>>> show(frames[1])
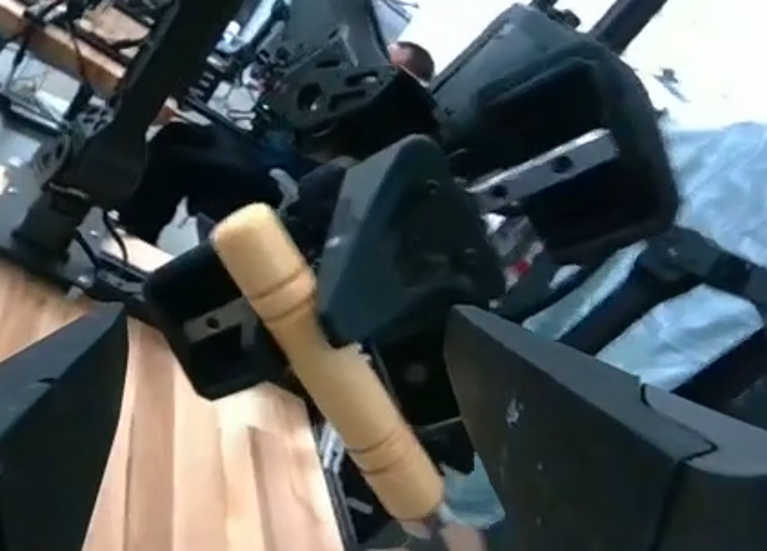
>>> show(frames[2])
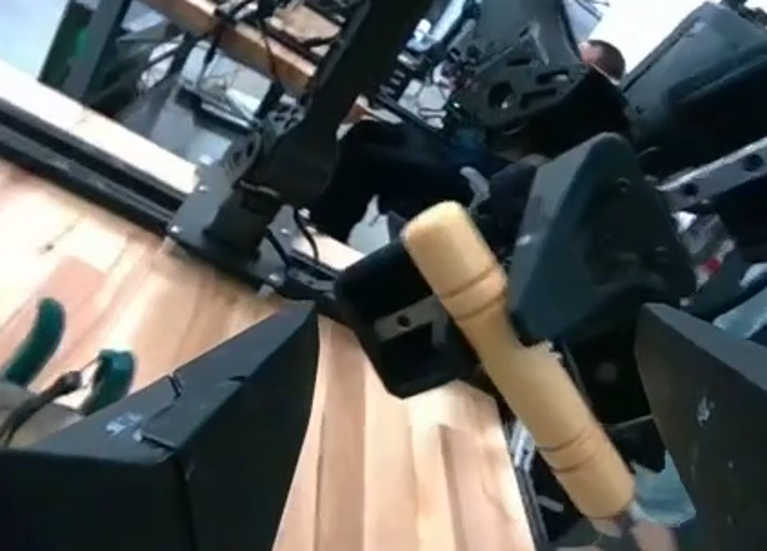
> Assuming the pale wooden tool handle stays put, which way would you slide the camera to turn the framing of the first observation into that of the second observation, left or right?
left
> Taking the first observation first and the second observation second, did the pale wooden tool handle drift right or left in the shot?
right
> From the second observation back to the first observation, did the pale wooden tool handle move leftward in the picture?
yes
